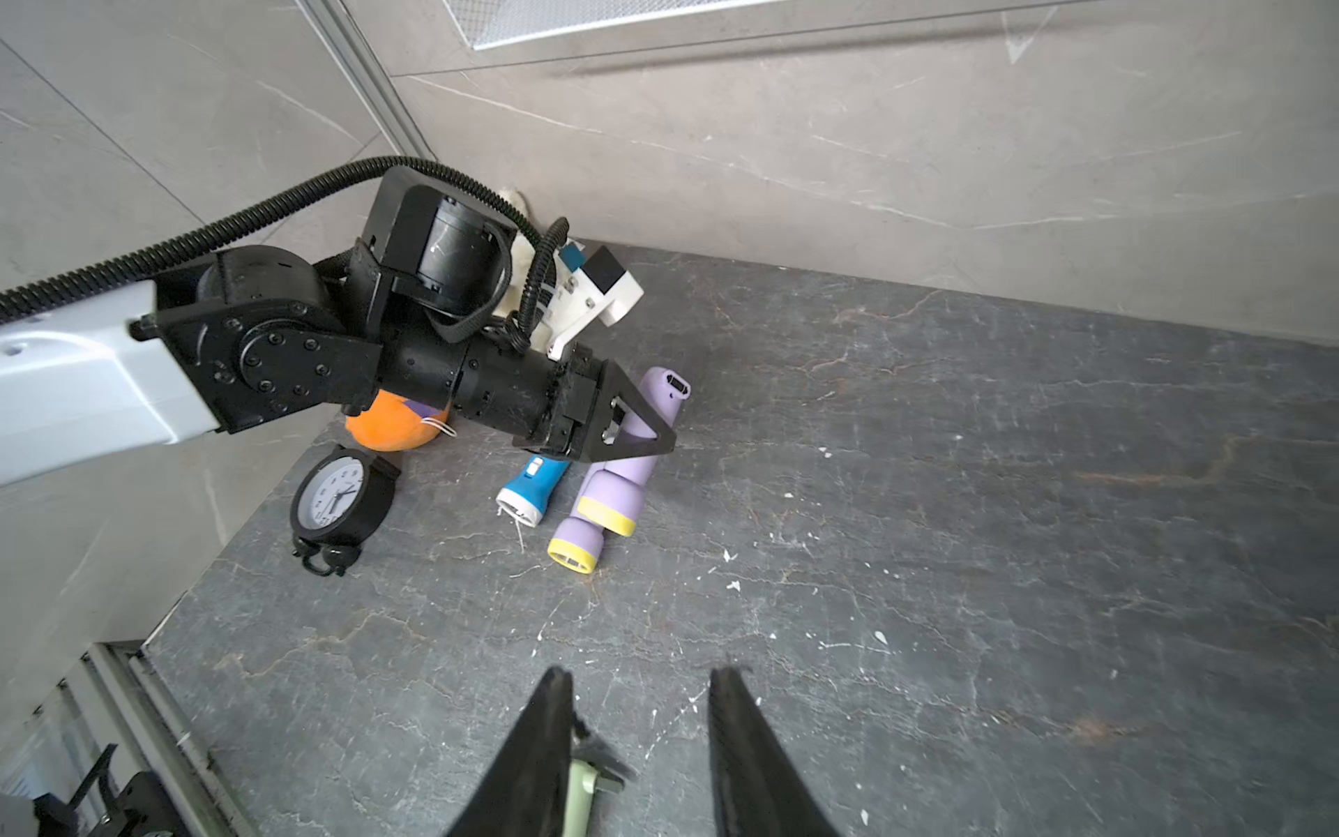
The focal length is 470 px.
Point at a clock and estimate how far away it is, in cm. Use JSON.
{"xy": [346, 492], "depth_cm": 53.4}
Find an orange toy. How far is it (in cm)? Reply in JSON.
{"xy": [402, 423], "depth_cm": 51.2}
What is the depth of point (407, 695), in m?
0.42
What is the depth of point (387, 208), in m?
0.22
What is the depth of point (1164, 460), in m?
0.35
